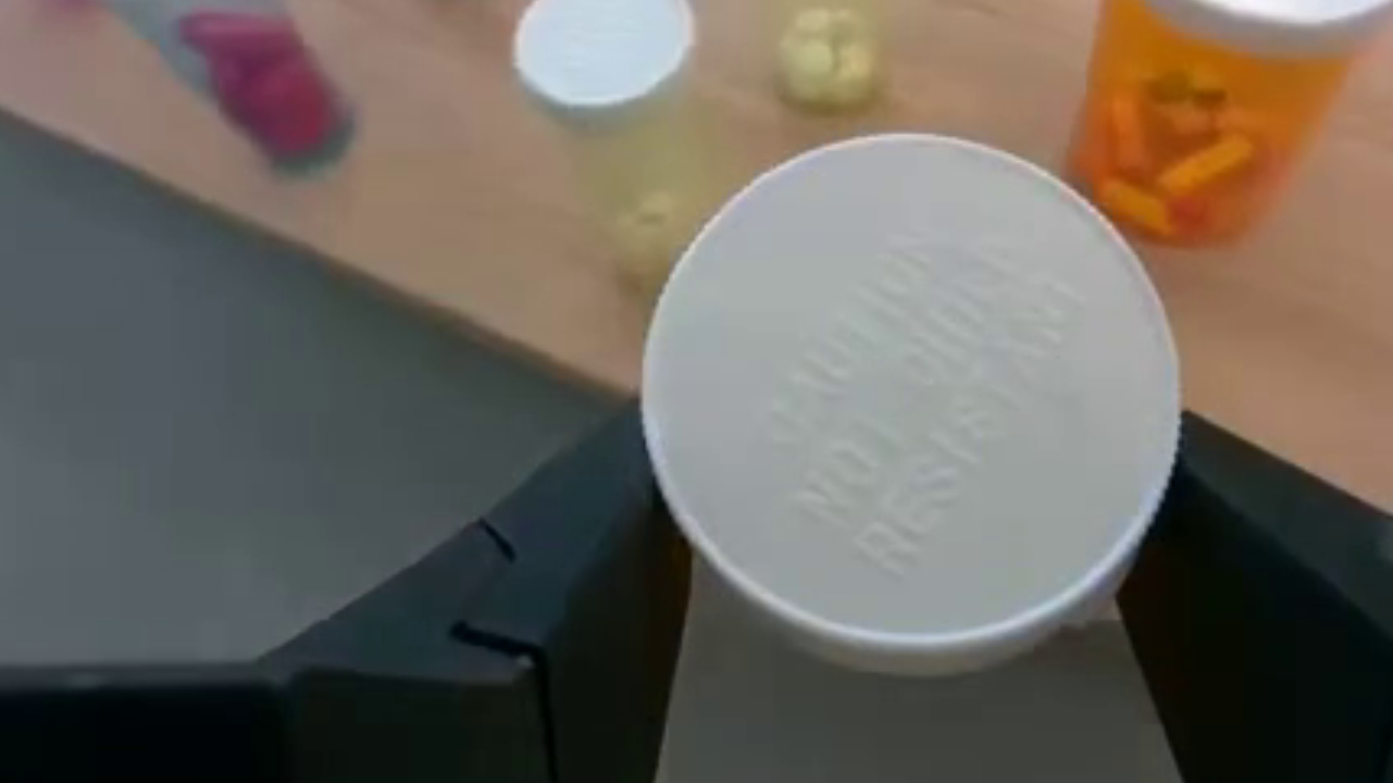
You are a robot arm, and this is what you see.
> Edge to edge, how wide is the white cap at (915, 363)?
4.5cm
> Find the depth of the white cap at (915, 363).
8.9cm
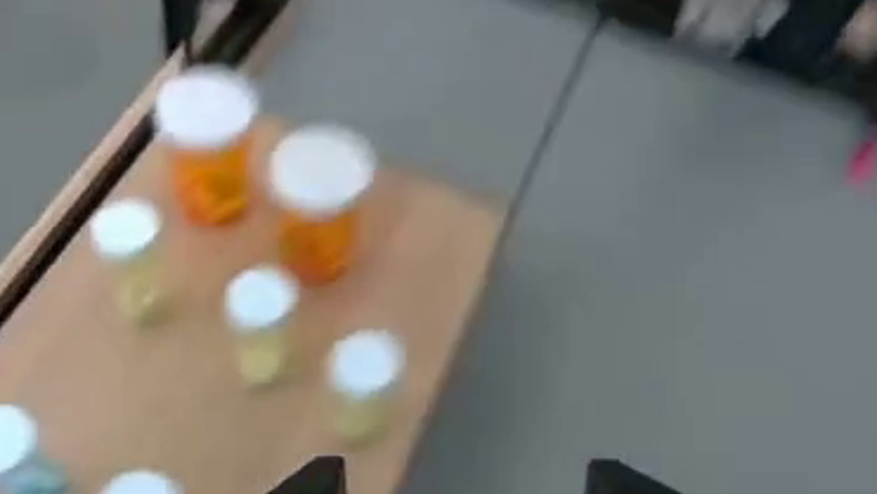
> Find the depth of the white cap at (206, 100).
34.0cm
